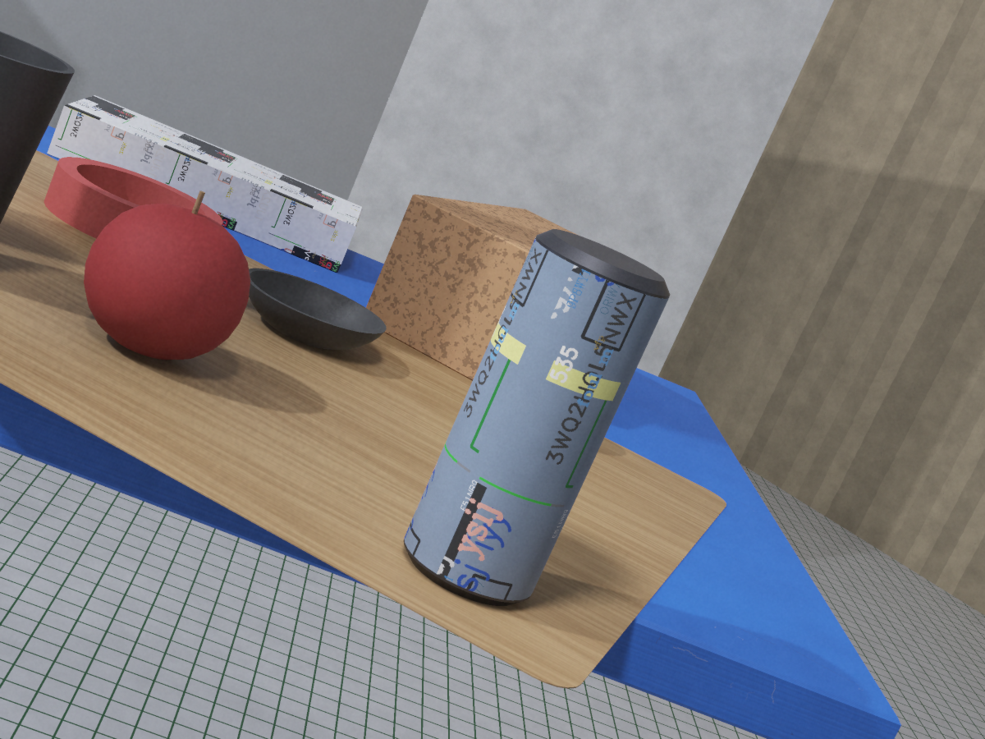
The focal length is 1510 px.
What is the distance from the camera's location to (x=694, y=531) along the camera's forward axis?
2.515ft

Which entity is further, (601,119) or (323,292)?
(601,119)

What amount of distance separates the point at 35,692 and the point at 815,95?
10.764 ft

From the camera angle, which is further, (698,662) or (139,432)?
(698,662)

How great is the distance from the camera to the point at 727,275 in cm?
458.9

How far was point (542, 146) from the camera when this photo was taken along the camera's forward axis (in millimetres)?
2640

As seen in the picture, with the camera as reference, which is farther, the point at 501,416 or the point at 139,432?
the point at 139,432

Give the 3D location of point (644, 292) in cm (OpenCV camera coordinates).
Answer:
(5.3, -2.7, 52.9)

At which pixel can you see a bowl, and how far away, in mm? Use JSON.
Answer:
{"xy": [315, 306], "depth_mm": 840}

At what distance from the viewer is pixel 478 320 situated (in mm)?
867

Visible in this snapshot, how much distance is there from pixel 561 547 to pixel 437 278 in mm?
263

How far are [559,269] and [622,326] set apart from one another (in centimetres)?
3.0

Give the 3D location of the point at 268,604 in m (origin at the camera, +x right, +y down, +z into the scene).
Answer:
(-0.336, 0.352, 2.265)

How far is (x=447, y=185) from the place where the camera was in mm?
2652

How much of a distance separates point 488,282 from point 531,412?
33.5 cm

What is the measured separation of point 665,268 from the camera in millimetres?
2703

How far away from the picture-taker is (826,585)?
3645 mm

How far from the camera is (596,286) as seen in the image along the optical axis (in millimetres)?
525
